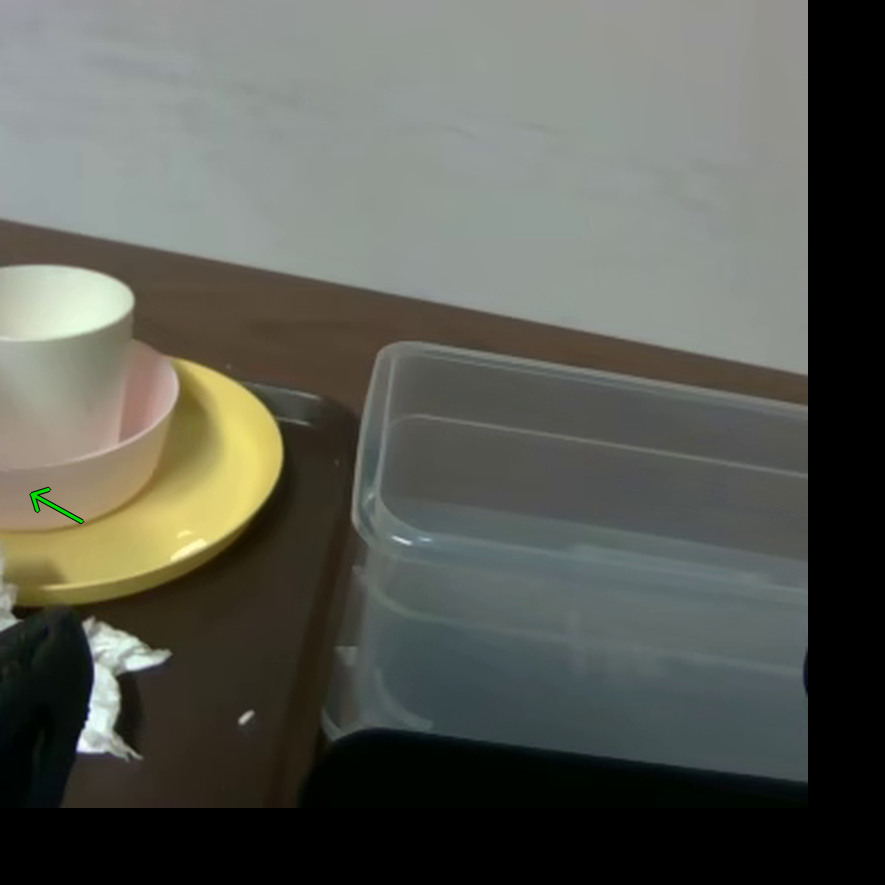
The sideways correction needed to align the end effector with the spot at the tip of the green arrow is 0.164 meters to the left.
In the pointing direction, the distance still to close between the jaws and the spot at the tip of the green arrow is 0.178 meters.
